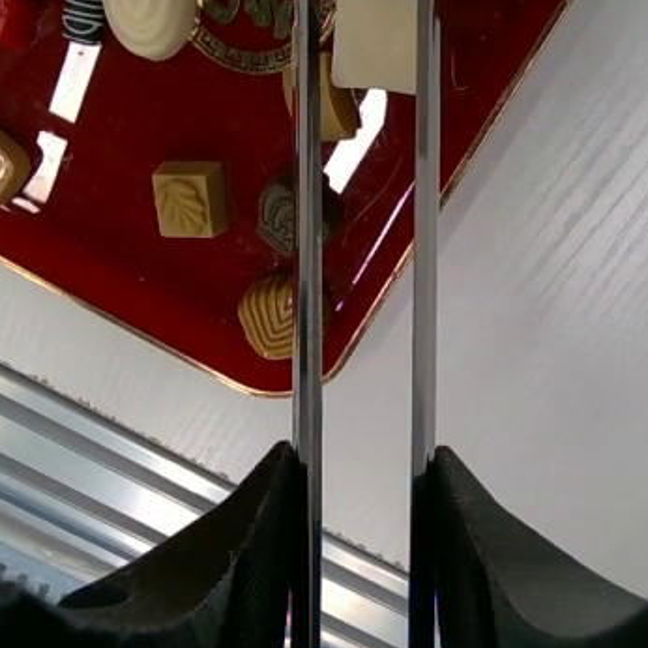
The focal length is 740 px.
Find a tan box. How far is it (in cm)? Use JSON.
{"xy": [190, 188], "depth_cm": 23.0}
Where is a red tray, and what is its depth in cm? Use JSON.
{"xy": [88, 240], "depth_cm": 25.8}
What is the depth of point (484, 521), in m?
0.100
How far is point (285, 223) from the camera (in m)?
0.233
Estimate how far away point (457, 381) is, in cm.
27.1
